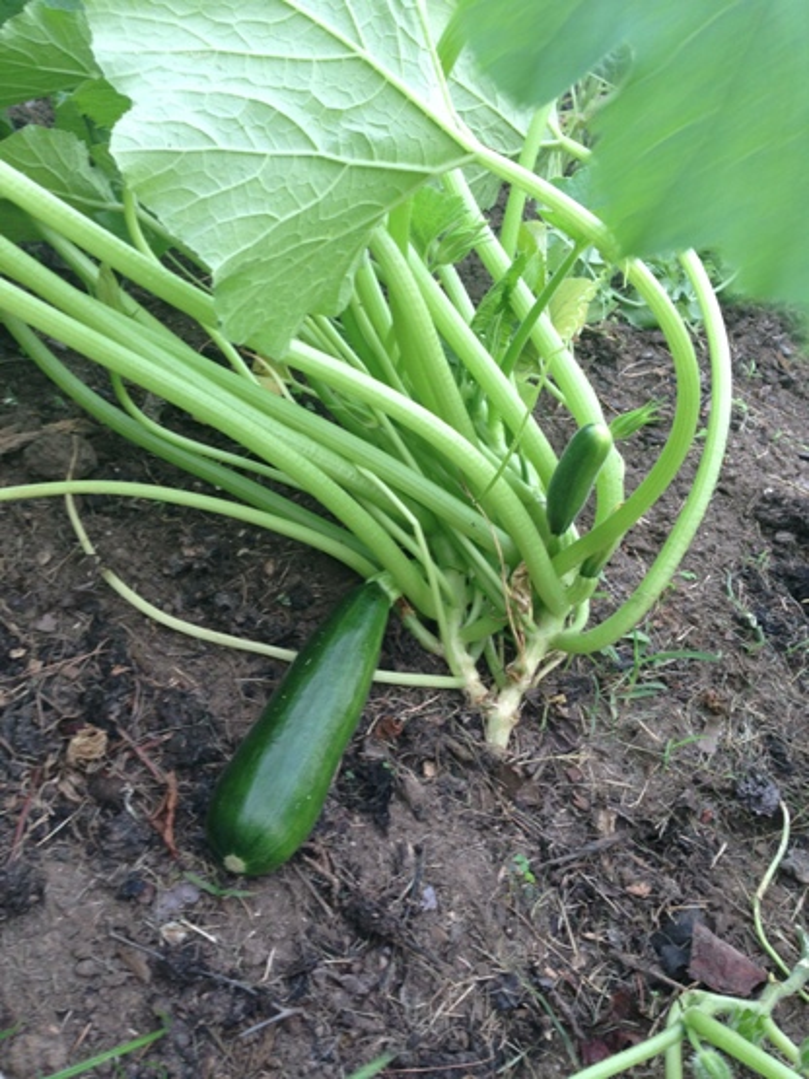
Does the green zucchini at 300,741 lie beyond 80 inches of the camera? no
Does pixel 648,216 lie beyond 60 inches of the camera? no
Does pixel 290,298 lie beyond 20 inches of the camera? yes
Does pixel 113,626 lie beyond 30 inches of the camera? yes
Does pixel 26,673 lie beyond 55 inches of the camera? no
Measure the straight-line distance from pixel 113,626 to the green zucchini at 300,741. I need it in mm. 172
